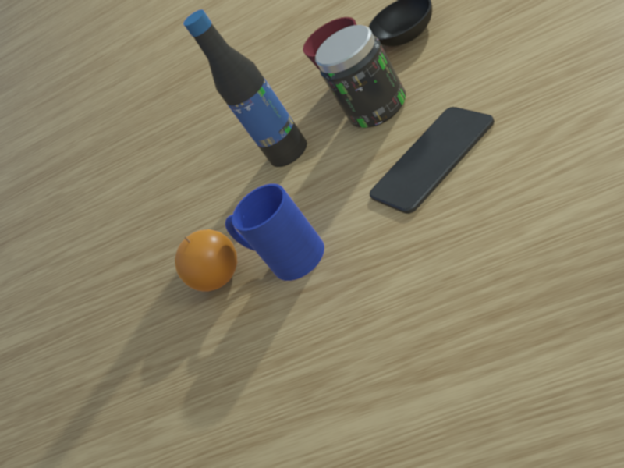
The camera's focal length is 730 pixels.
At what distance from the camera does the phone @ column 430, row 159 appear (metres)? Round it. Return JSON.
Answer:
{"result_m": 0.84}
Estimate the camera's range to the point at column 3, row 157. In metres, please. Round it. Return JSON.
Answer:
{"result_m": 1.58}
Now find how far the point at column 272, row 251 is from the point at column 278, row 230. In metres, please. Round it. Return JSON.
Answer:
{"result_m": 0.03}
Let me check the distance from the bottle @ column 248, row 94 to the phone @ column 430, row 159. In metres, please. Round it. Return JSON.
Answer:
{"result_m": 0.25}
How far does the mug @ column 278, row 234 sit from the jar @ column 360, row 76 (metres)? Round it. Return JSON.
Answer:
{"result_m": 0.24}
Tell me: the mug @ column 278, row 234 or the point at column 257, row 179, which is nearer the camera? Return JSON.
Answer:
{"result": "mug @ column 278, row 234"}
Let me know the depth of the bottle @ column 248, row 94. In metres, please. Round it. Return JSON.
Answer:
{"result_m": 0.93}
